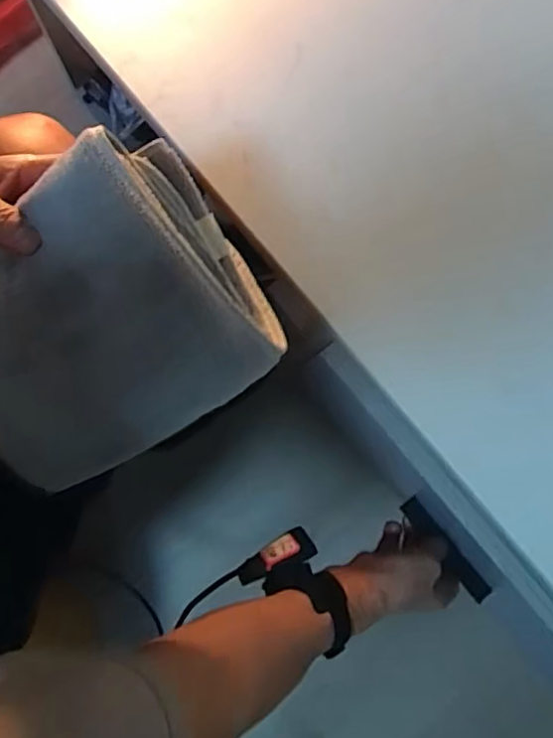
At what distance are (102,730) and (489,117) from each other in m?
0.523

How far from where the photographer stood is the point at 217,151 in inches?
19.48

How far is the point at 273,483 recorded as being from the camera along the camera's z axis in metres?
0.924

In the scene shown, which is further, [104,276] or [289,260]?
[289,260]

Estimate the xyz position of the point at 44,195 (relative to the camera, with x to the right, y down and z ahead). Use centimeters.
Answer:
(-13.8, -10.3, 33.5)

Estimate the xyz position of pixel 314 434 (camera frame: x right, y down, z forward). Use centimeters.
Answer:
(5.3, 9.4, 92.2)

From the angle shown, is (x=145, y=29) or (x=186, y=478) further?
(x=186, y=478)

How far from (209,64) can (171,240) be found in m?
0.262

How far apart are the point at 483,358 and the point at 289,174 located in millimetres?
234

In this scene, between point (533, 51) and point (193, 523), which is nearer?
point (533, 51)

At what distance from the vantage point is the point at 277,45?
50.7 cm

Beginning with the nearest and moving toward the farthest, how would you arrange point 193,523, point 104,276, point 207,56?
point 104,276 < point 207,56 < point 193,523

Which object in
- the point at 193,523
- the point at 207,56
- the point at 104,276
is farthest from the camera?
the point at 193,523

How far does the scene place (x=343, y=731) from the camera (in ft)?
2.999

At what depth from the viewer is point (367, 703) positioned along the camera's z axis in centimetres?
91.6

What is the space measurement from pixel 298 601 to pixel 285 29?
49.1 cm

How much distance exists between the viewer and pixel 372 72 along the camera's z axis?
508 mm

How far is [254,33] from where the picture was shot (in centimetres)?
50.6

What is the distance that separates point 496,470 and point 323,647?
0.667 feet

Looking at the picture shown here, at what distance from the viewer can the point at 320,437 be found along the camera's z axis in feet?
3.022

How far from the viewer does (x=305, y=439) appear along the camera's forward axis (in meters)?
0.925

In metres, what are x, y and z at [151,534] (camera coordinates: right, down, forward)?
(-0.190, 0.242, 0.911)

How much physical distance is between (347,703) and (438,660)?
0.143 meters
